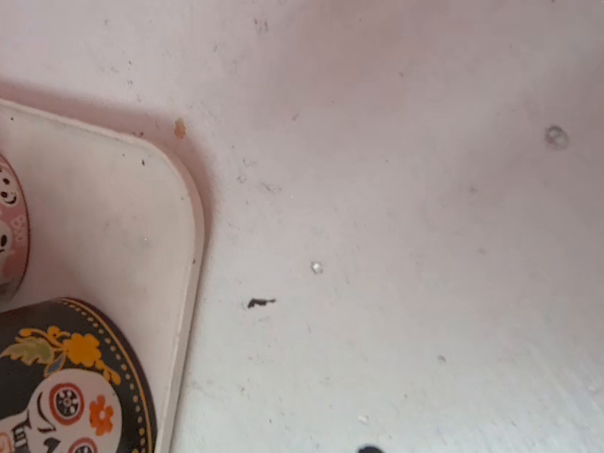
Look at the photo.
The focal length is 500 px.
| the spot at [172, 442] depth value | 0.217 m. |
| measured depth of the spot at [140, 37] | 0.201 m. |
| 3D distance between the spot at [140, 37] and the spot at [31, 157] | 0.091 m. |
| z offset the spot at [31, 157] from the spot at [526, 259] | 0.080 m. |
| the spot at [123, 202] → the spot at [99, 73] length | 0.059 m. |
